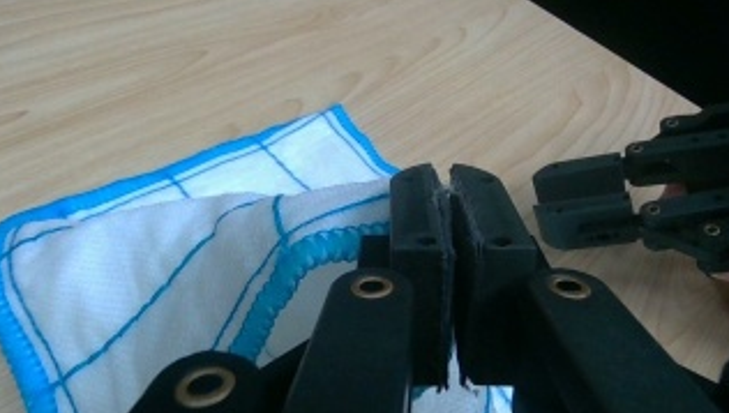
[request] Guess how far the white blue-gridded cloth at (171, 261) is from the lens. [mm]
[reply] 177 mm
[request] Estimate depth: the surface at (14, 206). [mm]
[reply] 211 mm
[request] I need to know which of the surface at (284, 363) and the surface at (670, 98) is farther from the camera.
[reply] the surface at (670, 98)
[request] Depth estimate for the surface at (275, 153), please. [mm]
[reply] 255 mm
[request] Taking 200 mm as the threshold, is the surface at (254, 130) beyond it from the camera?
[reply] yes
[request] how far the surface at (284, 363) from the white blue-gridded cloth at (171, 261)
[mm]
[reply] 122 mm
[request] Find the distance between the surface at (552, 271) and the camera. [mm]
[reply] 75 mm
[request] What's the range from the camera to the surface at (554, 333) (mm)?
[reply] 62 mm
